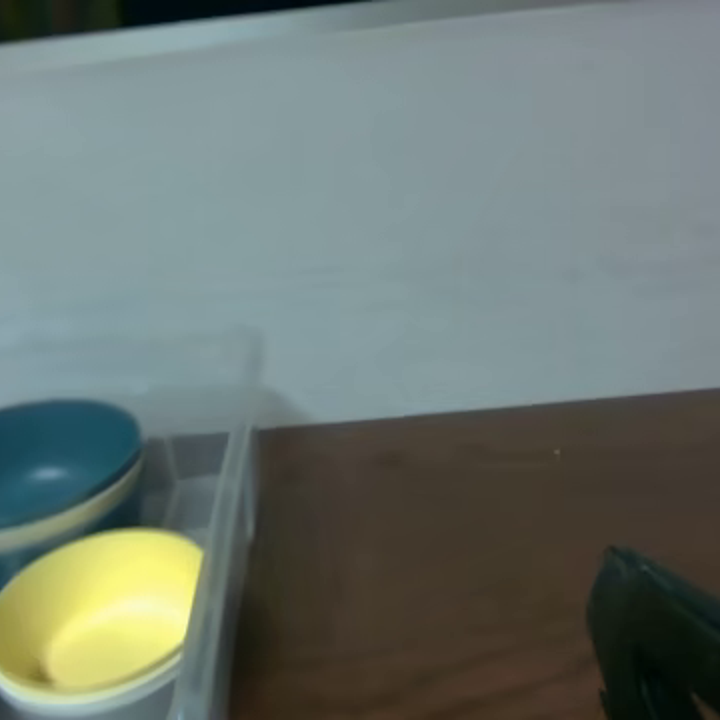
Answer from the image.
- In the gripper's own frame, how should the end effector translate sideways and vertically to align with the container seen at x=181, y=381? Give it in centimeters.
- left by 7.5 centimeters, then down by 16.4 centimeters
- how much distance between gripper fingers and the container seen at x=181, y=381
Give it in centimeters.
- 43.6 centimeters
